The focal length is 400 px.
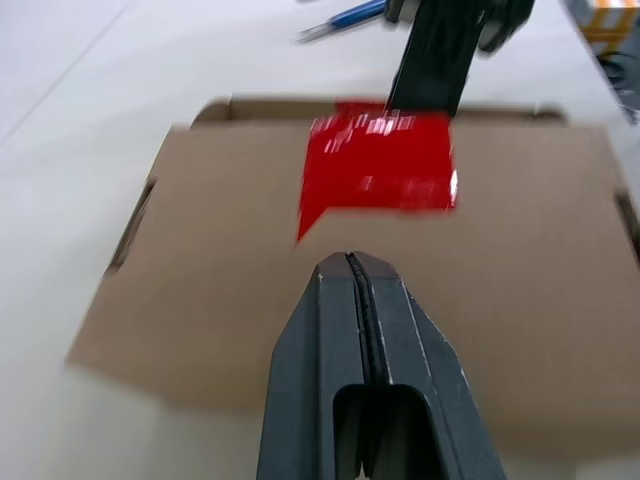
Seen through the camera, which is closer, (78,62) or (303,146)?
(303,146)

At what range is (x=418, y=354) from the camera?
0.060m

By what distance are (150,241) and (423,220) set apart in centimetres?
7.9

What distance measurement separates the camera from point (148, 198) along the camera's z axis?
12.8cm

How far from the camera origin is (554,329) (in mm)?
93

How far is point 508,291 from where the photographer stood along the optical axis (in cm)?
9.8

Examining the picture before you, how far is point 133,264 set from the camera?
113 mm

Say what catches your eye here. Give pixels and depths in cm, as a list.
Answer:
- blue cutter (346, 17): 29.6 cm

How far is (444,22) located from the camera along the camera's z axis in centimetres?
14.7

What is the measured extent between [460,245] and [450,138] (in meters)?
0.041

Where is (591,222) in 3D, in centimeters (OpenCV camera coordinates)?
(7.5, -0.5, 10.8)

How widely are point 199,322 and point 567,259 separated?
0.311 feet

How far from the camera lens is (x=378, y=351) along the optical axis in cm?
6.1

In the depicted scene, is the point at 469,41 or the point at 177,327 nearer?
the point at 177,327

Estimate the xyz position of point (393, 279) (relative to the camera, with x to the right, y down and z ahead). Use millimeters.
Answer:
(14, 7, 73)

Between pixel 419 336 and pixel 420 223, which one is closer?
pixel 419 336

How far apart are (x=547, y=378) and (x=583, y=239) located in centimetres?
4.1

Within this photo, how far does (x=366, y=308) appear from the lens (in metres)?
0.067
